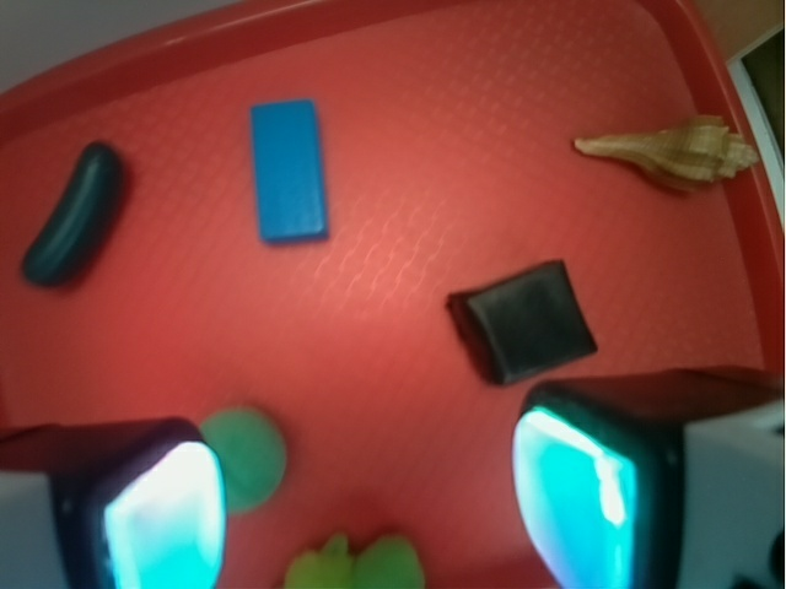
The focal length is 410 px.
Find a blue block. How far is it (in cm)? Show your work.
Pixel: (285, 131)
Edges: (282, 103), (295, 241)
Span in the image = sqrt((295 - 282)^2 + (241 - 103)^2) = 139 px
True span: about 5.9 cm
Distance = focal length * true span / span in the image = 410 * 5.9 / 139 = 17.4 cm
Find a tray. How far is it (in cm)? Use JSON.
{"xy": [455, 103], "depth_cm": 18.6}
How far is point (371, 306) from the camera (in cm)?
18.4
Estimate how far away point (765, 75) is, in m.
0.190
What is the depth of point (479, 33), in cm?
18.7
